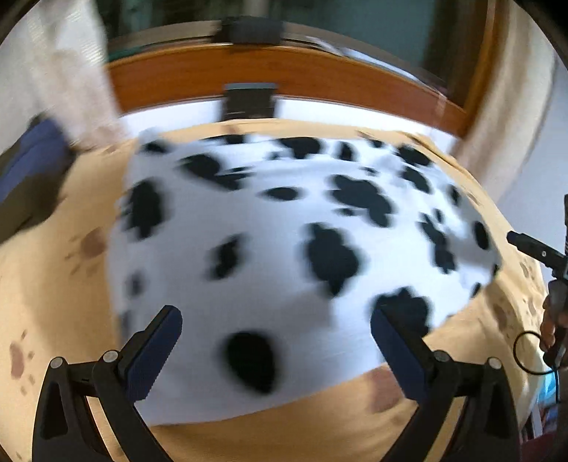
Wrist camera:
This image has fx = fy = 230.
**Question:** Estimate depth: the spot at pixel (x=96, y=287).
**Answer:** 14.9 centimeters

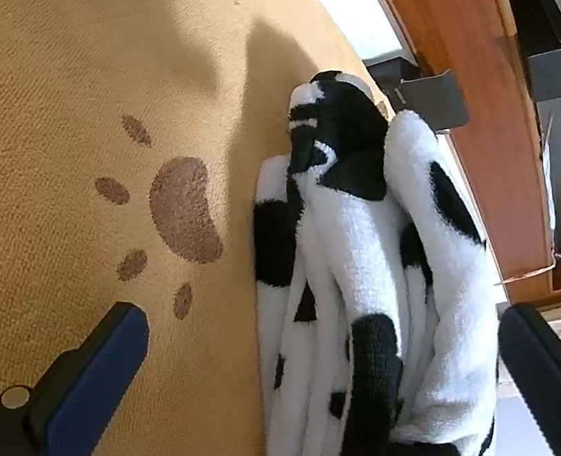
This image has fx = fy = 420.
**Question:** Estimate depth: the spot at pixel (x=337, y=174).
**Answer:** 16.7 centimeters

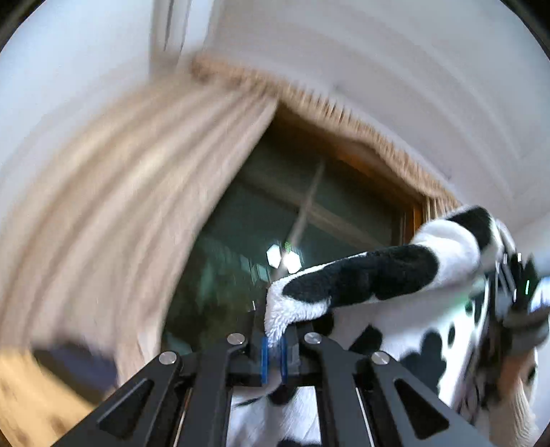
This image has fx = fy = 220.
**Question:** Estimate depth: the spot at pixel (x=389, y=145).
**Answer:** 134.1 centimeters

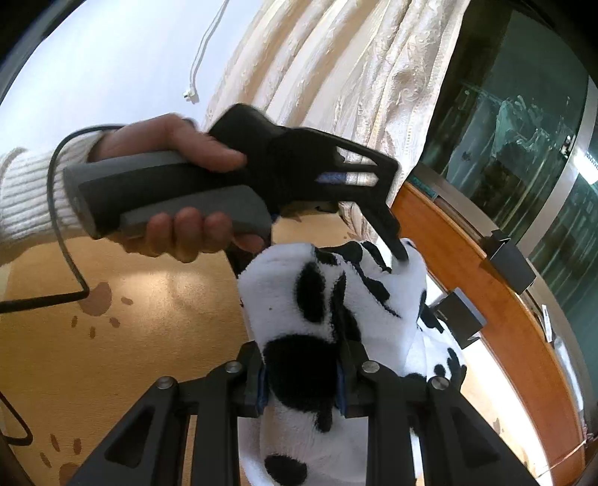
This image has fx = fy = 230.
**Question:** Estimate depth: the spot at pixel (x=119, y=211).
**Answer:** 8.6 centimeters

